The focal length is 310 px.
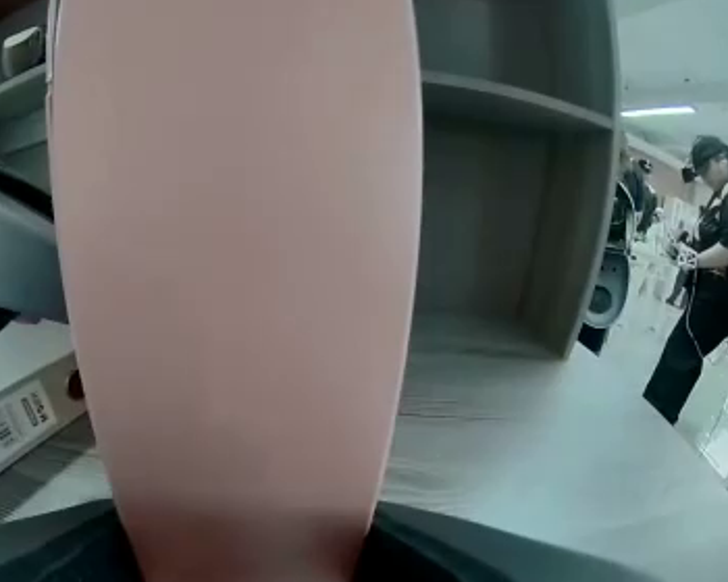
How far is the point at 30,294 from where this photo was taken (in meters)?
0.06

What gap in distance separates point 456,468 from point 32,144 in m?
0.70

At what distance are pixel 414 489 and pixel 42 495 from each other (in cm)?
23.8

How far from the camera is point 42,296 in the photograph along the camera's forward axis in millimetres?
62

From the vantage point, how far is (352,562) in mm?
66

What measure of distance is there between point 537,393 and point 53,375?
16.89 inches

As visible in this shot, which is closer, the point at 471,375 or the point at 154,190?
the point at 154,190

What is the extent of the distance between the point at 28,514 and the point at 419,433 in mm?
274

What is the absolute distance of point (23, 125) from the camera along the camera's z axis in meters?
0.29

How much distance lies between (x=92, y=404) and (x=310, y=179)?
5.6 cm

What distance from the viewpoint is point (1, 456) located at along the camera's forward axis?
0.09m

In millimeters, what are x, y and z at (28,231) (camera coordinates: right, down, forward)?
(-91, -22, 56)

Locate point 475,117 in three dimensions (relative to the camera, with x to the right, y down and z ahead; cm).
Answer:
(15.0, -21.8, 40.1)

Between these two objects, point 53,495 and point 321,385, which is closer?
point 321,385

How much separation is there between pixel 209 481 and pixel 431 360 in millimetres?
312

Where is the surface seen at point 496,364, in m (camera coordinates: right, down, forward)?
(0.149, 0.077, 0.354)

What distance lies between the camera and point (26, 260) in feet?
0.18

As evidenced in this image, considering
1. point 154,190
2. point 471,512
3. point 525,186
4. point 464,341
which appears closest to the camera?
point 154,190

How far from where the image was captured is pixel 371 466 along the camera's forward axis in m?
0.06

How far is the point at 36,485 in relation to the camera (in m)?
0.10

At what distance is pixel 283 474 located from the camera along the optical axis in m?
0.06

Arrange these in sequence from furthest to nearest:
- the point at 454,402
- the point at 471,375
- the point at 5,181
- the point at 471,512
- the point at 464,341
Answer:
the point at 464,341 > the point at 471,375 > the point at 454,402 > the point at 471,512 > the point at 5,181
